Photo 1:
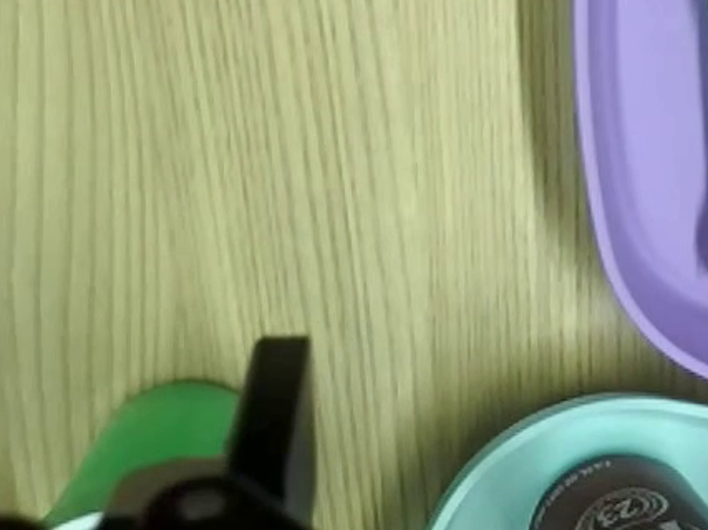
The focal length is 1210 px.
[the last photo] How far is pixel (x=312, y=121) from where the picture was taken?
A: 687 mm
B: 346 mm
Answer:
B: 346 mm
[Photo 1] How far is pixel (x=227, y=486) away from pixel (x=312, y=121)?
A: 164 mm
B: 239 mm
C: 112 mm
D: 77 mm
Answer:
B: 239 mm
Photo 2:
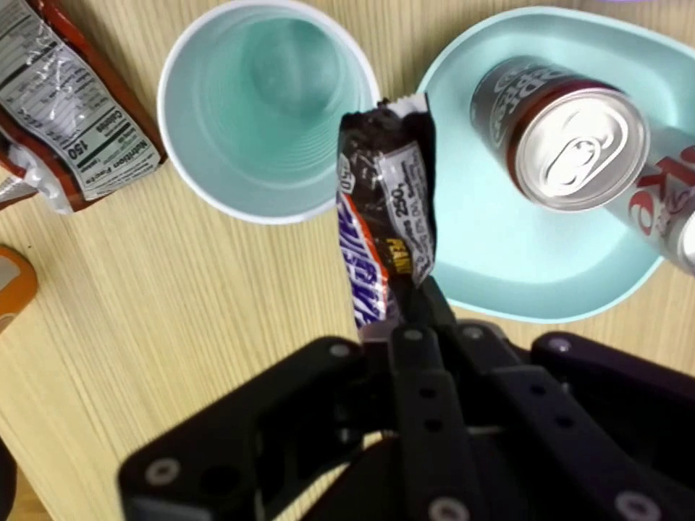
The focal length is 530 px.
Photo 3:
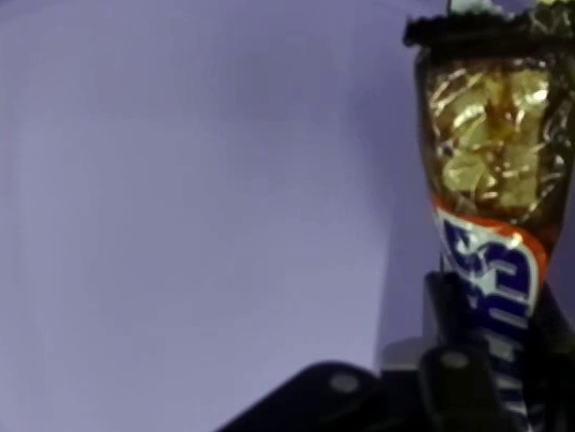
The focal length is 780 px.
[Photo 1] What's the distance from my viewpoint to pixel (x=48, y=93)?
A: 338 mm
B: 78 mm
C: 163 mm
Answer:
A: 338 mm
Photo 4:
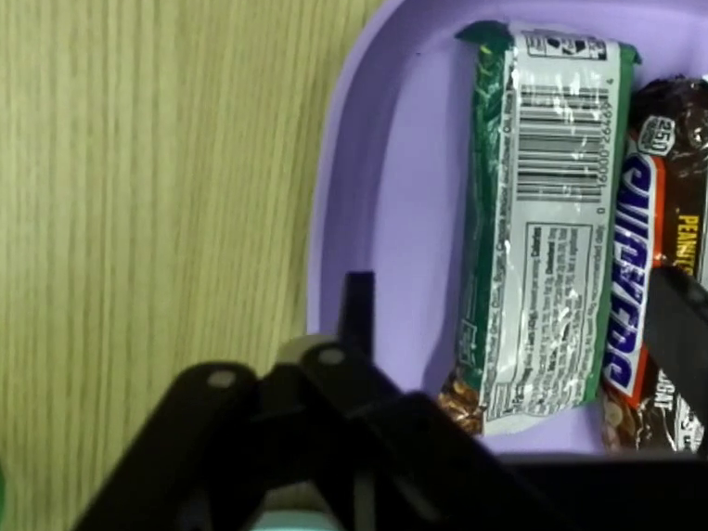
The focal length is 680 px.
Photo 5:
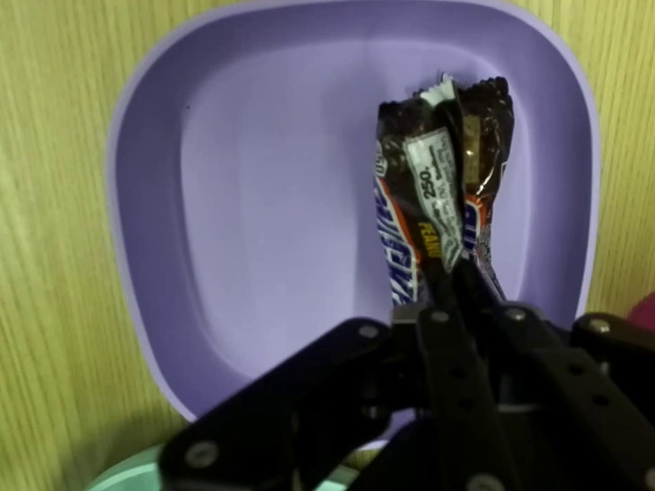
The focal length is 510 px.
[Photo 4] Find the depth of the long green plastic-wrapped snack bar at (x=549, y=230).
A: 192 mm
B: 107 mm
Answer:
A: 192 mm
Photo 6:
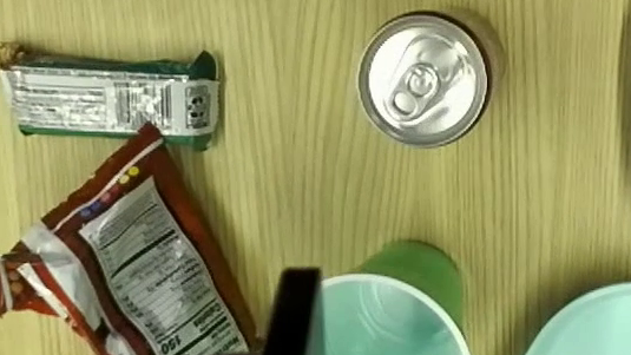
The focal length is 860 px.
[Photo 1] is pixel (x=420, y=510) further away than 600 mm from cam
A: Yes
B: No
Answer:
B: No
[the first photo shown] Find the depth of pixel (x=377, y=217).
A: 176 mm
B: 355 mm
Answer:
B: 355 mm
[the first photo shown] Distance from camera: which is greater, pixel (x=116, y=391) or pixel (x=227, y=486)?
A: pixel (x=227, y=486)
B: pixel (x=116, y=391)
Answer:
B: pixel (x=116, y=391)
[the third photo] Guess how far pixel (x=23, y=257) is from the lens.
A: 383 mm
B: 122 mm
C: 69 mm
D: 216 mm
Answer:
D: 216 mm
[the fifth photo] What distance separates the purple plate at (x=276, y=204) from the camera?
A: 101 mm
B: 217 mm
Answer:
B: 217 mm
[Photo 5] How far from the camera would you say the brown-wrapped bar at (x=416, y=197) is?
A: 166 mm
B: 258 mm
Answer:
A: 166 mm
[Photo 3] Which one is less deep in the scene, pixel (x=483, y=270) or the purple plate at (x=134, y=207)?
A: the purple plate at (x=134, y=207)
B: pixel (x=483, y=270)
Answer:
B: pixel (x=483, y=270)
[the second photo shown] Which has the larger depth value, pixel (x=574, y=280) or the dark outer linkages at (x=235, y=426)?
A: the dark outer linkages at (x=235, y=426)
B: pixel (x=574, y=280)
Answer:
B: pixel (x=574, y=280)
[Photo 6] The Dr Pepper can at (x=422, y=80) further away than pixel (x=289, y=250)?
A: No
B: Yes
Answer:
A: No
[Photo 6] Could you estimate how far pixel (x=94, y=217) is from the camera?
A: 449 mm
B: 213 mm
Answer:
A: 449 mm
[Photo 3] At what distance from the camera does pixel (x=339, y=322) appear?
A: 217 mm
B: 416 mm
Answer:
A: 217 mm
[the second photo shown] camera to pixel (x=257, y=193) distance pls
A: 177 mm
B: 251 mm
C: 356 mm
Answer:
B: 251 mm
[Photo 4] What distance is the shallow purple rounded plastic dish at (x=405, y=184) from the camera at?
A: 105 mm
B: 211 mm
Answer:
B: 211 mm
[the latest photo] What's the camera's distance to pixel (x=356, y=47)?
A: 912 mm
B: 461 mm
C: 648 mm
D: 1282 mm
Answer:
B: 461 mm
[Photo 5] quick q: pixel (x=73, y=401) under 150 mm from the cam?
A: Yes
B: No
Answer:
B: No
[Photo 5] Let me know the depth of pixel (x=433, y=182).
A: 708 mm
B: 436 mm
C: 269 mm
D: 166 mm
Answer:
D: 166 mm
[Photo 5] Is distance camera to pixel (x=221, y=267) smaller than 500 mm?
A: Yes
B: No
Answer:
A: Yes
